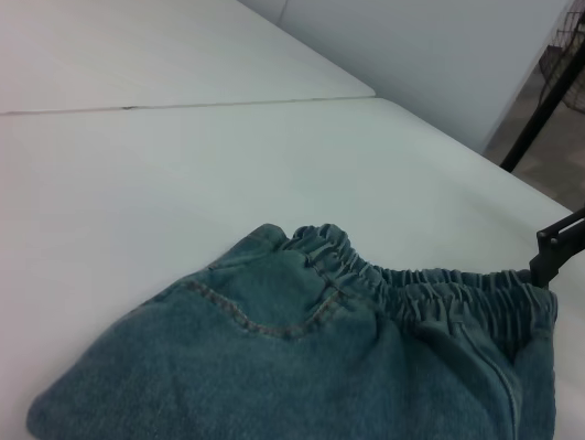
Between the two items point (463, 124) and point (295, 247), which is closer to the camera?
point (295, 247)

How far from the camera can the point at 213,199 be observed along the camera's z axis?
493 mm

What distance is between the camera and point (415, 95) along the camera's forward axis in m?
0.987

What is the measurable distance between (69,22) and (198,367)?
486mm

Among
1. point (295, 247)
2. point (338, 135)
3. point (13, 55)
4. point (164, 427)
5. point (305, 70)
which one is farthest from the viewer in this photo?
point (305, 70)

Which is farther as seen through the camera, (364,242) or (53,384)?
(364,242)

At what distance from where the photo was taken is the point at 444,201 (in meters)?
0.686

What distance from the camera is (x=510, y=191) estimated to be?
798 mm

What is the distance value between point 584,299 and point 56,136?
0.470 metres

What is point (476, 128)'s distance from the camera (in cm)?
95.6

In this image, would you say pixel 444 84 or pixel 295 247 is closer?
pixel 295 247

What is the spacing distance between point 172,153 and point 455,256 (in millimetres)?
256

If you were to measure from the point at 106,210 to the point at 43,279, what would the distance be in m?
0.086

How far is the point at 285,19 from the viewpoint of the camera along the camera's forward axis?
1.063 meters

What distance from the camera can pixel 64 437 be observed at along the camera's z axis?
0.265m

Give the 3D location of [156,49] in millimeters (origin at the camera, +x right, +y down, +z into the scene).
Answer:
(-146, -184, 724)

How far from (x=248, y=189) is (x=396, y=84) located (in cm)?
53.3

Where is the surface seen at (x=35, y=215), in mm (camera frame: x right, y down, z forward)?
(-151, -3, 394)

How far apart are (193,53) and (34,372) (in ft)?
1.734

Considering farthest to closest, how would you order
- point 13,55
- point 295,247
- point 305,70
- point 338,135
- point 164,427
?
point 305,70 > point 338,135 > point 13,55 > point 295,247 > point 164,427

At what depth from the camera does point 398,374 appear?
15.16 inches

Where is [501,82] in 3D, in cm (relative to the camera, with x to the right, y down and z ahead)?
(28.4, -18.8, 92.5)

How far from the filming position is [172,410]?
11.23 inches
